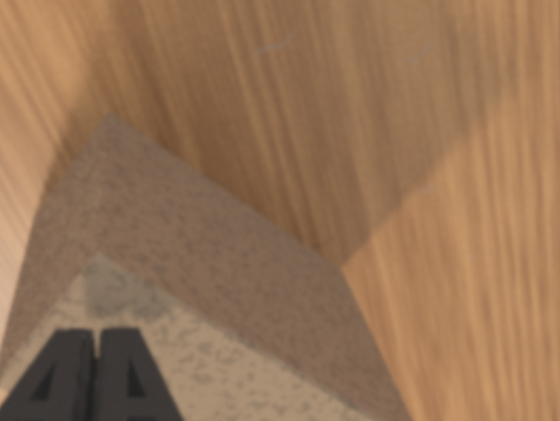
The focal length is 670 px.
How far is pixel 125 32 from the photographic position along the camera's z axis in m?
0.14

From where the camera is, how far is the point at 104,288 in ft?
0.33

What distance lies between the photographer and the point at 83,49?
14.4 cm

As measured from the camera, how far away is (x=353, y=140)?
0.17 meters

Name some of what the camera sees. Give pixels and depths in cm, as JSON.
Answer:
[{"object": "box", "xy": [214, 324], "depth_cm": 10.9}]

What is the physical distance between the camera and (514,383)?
218 mm

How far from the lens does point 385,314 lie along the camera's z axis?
0.642 ft

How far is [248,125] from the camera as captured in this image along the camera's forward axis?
6.32 inches
